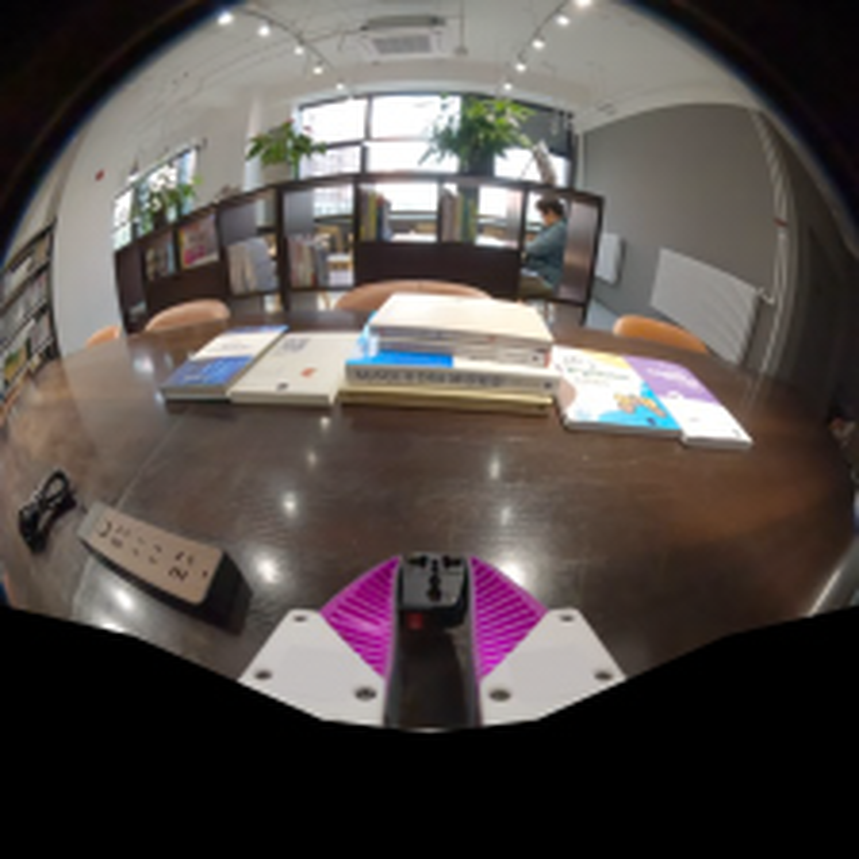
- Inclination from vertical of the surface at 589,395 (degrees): 89
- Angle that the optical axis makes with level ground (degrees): 37
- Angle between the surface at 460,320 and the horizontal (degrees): 2
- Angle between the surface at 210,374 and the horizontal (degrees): 1
